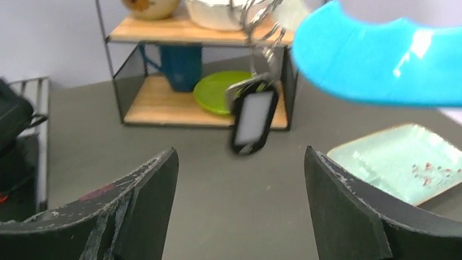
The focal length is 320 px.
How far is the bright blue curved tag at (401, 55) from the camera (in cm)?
9.5
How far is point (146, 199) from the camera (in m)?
0.103
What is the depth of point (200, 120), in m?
0.562
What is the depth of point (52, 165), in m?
0.475
